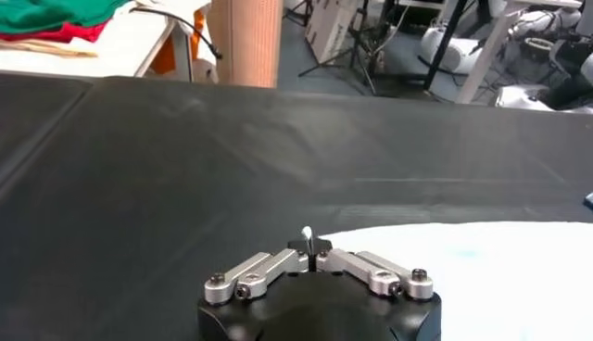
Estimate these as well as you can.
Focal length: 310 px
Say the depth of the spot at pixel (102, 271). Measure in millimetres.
Close to 202mm.
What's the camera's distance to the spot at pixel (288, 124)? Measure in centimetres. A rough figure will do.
36cm or so.
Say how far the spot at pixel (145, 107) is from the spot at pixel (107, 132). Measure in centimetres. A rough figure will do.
6cm
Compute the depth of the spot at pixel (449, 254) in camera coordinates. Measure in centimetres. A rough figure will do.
The spot at pixel (449, 254) sits about 23cm away.
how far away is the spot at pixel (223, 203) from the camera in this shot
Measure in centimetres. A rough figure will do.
Approximately 26cm.
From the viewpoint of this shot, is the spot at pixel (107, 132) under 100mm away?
No
